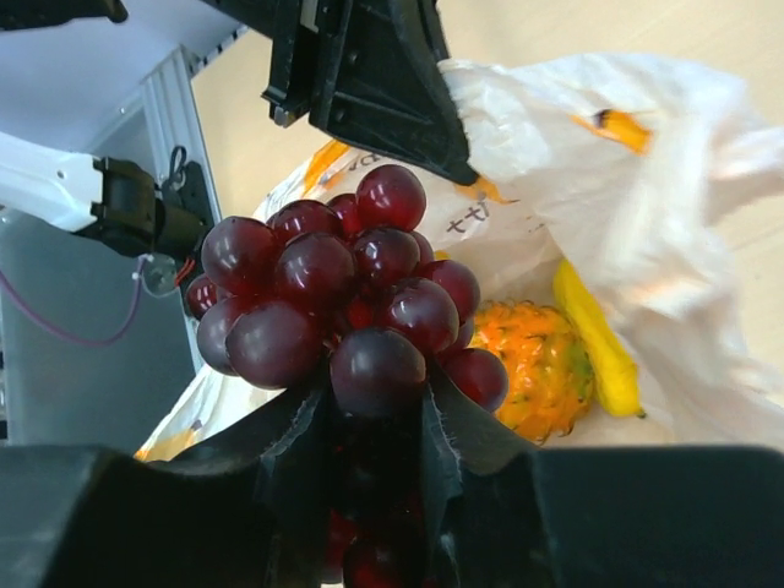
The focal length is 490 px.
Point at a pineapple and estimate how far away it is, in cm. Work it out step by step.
Position in the image: (537, 343)
Endpoints: (511, 303), (559, 432)
Size in the image = √((559 − 511)² + (432 − 303)²) = 138 px
True size ≈ 8.8 cm
Distance = focal length × true size ÷ size in the image = 490 × 8.8 ÷ 138 = 31.2 cm
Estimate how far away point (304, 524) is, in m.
0.09
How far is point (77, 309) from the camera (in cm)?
70.7
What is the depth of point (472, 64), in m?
0.21
